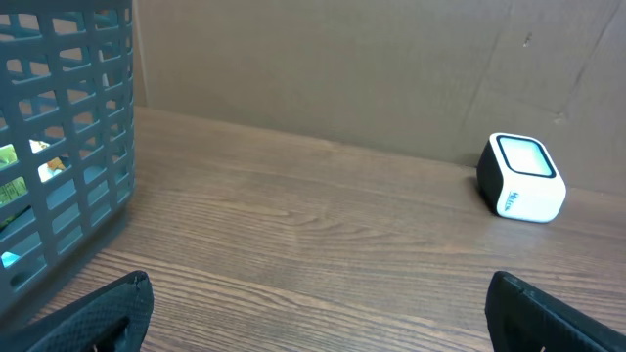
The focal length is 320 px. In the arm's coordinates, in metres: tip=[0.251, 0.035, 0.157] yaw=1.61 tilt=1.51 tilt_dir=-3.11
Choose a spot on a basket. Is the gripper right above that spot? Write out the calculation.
Basket: at (66, 37)
Going straight down, the gripper lands: below the picture
Gap right in the picture ≈ -0.172 m
Gap up in the picture ≈ 0.159 m
Picture right, in the arm's axes = (cos(yaw), sin(yaw)) = (cos(1.61), sin(1.61)) = (-0.039, 0.999)
Picture up, in the arm's axes = (-sin(yaw), cos(yaw)) = (-0.999, -0.039)
Move = gap right · picture right + gap up · picture up = -0.172 · (-0.039, 0.999) + 0.159 · (-0.999, -0.039) = (-0.152, -0.178) m
Target = tip + move = (0.251, 0.035) + (-0.152, -0.178) = (0.099, -0.143) m
Distance to move = √((-0.152)² + (-0.178)²) = 0.234 m
Lined up (within 0.02 m)? 0.234 ≥ 0.02, so no
